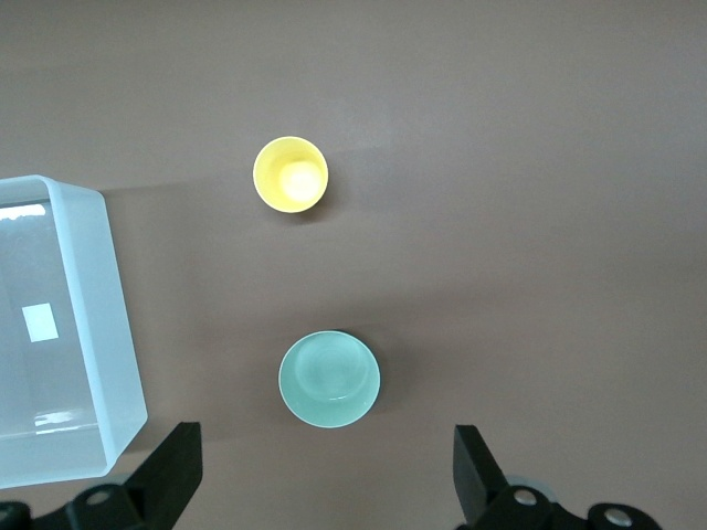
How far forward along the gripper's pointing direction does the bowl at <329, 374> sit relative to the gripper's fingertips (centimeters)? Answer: 37.6 centimeters
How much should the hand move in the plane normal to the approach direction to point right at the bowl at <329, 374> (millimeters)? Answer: left by 25 millimeters; down by 106 millimeters
